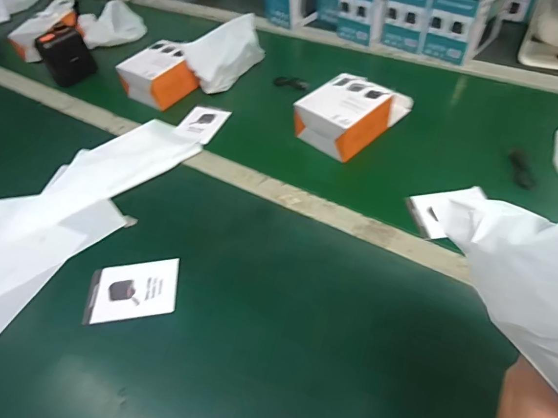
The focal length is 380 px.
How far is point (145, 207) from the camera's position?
521mm

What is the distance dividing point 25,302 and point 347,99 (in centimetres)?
48.8

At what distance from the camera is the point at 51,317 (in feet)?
1.36

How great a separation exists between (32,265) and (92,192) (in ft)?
0.41

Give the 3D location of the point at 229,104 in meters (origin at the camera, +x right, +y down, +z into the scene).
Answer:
(-0.092, -0.192, 0.694)

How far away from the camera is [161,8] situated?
1.05 m

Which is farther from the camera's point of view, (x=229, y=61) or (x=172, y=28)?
(x=172, y=28)

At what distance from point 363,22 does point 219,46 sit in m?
0.29

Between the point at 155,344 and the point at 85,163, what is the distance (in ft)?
1.11

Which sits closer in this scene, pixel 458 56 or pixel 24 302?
pixel 24 302

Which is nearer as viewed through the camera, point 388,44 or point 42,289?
point 42,289

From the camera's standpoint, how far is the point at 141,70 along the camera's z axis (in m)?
0.68

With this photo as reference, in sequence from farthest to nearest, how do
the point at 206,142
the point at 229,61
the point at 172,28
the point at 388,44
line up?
the point at 172,28 > the point at 388,44 > the point at 229,61 > the point at 206,142

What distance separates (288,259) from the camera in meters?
0.45

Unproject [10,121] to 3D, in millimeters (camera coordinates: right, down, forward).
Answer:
(-820, -267, 1151)

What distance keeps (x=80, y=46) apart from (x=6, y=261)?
1.684 feet

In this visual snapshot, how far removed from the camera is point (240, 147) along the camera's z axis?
2.320 feet

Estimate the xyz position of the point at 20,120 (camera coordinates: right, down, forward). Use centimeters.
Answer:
(-81.0, -27.6, 118.0)

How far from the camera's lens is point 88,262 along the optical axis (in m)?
0.47

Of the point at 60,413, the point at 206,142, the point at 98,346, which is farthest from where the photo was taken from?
the point at 206,142

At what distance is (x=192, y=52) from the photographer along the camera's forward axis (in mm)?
683

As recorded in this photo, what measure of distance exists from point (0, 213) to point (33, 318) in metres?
0.19

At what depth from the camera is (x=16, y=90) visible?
74.8 cm
